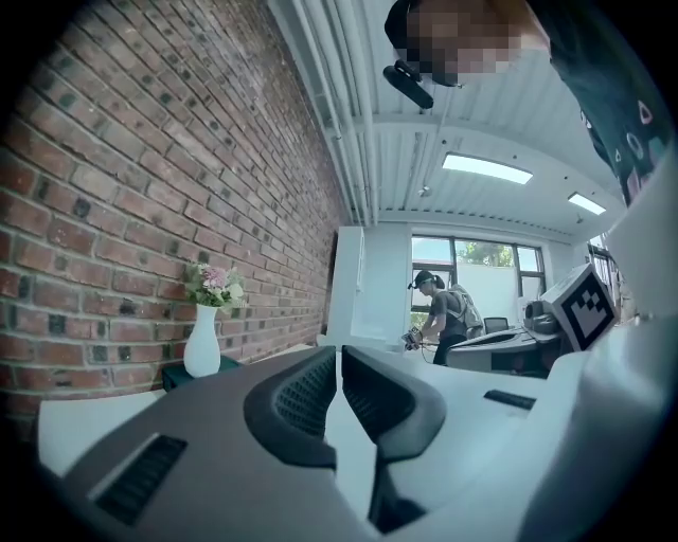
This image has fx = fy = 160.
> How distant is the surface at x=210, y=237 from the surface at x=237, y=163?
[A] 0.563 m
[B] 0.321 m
B
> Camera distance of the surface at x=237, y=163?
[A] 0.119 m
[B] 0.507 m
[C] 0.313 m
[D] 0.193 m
B
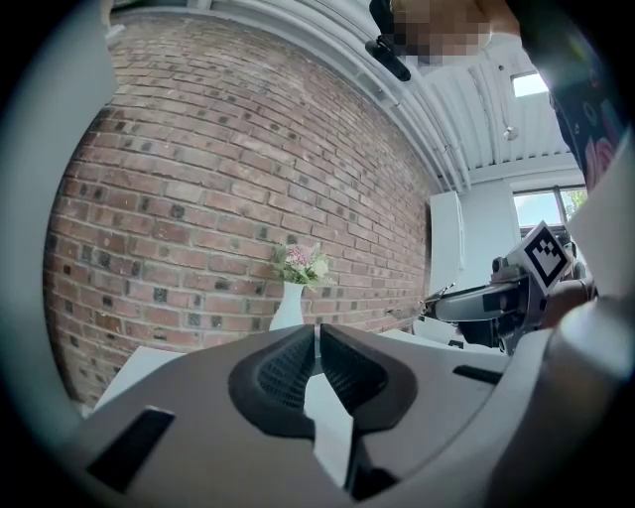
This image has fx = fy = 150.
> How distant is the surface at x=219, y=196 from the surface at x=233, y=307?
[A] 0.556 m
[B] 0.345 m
B
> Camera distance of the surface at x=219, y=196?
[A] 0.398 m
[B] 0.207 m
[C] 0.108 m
A
